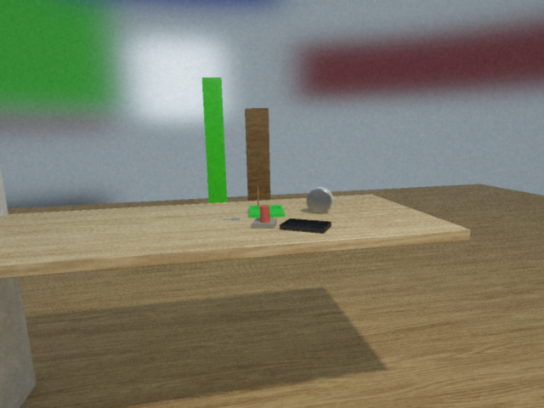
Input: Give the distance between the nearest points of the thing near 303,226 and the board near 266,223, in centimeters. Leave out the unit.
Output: 1.6
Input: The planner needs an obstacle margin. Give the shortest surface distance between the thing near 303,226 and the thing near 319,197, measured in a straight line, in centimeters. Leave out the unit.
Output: 13.0
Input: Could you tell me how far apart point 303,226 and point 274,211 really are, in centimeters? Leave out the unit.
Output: 18.5
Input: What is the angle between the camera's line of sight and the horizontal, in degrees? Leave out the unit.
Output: 11
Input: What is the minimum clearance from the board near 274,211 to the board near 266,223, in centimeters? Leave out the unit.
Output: 6.3
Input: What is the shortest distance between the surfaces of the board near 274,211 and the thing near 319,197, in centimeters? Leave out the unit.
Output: 7.8
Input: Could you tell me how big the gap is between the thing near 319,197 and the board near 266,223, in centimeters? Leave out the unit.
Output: 15.7
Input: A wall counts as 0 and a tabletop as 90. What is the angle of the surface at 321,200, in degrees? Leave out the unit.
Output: 0
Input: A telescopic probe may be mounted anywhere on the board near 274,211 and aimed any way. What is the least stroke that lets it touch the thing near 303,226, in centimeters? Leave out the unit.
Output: 7.7
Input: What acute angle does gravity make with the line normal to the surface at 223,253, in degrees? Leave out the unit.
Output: 89
